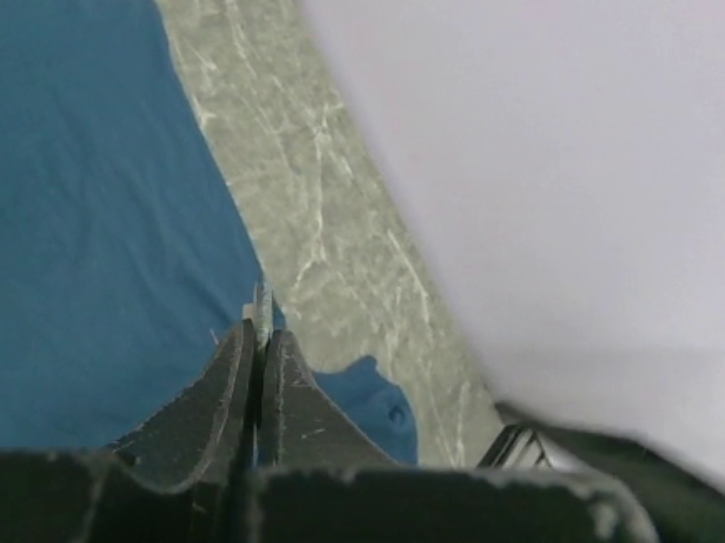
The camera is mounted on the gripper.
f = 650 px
depth from camera for point column 340, row 109
Use inches.
=> Approx. 33.6 in
depth from camera for point column 265, row 117
Use inches.
=> Approx. 29.0 in
depth from camera for point column 192, row 112
Use inches.
=> Approx. 25.6 in
depth from camera for point column 717, row 340
Use inches.
=> Approx. 30.8 in
depth from camera for point column 154, row 502
Use inches.
=> Approx. 1.6 in
depth from camera for point column 419, row 435
Use inches.
=> Approx. 30.0 in
